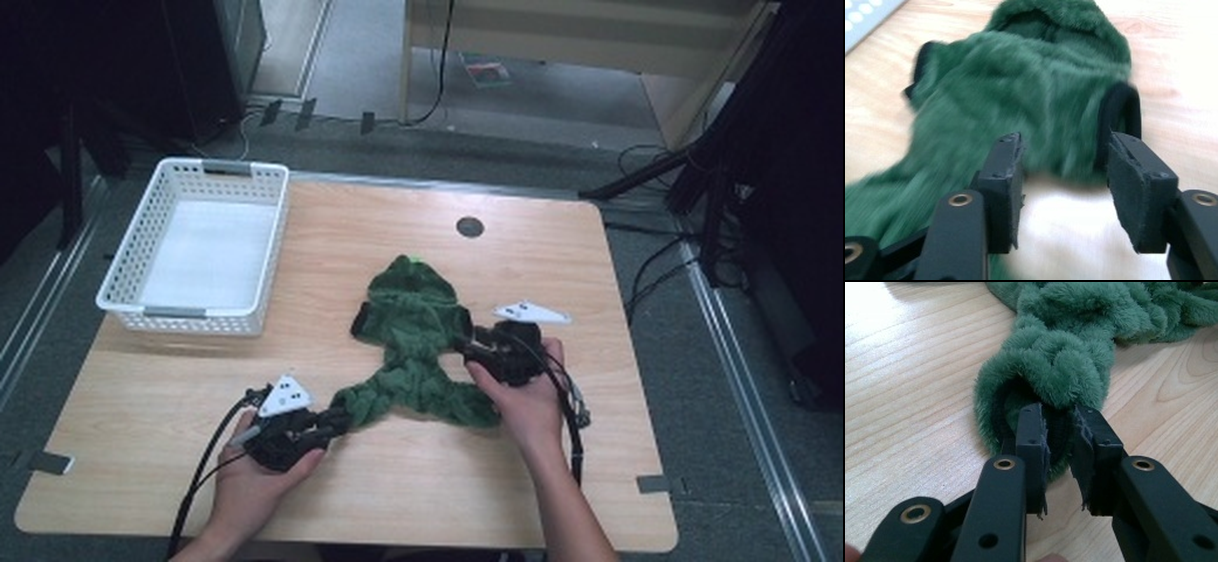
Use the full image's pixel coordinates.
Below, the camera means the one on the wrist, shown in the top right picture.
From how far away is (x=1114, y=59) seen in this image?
0.19 m

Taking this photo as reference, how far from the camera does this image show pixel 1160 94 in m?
0.17

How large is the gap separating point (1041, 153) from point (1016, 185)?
0.08m

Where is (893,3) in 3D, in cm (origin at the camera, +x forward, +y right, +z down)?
(32.7, -16.2, -16.1)

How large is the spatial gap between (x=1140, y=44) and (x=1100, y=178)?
11.8 centimetres

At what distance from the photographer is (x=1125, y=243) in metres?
0.13

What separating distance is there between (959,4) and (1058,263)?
11.39 inches

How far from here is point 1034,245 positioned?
144mm

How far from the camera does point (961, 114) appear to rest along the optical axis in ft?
0.59

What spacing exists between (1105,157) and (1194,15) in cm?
15.7

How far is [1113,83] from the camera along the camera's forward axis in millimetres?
161

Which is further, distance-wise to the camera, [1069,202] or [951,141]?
[951,141]

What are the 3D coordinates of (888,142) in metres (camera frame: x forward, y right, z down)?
(0.214, -0.109, 0.002)

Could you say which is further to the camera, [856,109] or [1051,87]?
[856,109]

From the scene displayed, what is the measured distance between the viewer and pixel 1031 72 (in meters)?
0.17

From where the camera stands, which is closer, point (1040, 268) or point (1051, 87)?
point (1040, 268)

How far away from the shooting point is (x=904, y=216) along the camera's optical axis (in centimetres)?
15.4
